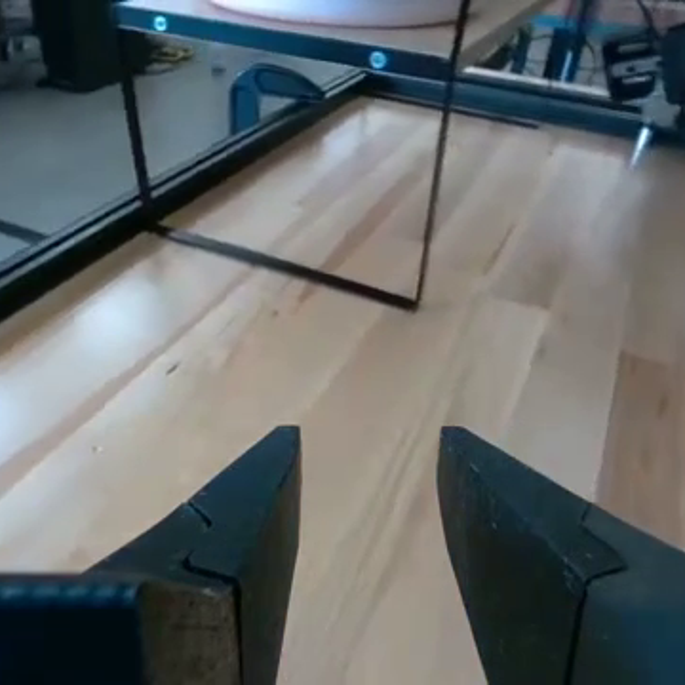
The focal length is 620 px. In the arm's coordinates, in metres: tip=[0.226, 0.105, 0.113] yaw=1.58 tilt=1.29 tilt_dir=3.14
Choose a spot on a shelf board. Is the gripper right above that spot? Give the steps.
Shelf board: at (417, 48)
Spot straight below the gripper: below the image
Offset right in the image ~ 0.034 m
Offset up in the image ~ 0.237 m
Image right, in the arm's axes = (cos(yaw), sin(yaw)) = (cos(1.58), sin(1.58)) = (-0.009, 1.000)
Image up, in the arm's axes = (-sin(yaw), cos(yaw)) = (-1.000, -0.009)
Move = offset right * image right + offset up * image up = 0.034 * (-0.009, 1.000) + 0.237 * (-1.000, -0.009) = (-0.237, 0.032) m
New position = tip + move = (0.226, 0.105) + (-0.237, 0.032) = (-0.011, 0.137) m
Length of the move = sqrt((-0.237)**2 + 0.032**2) = 0.239 m
Lined up (within 0.02 m)? 0.239 >= 0.02, so no
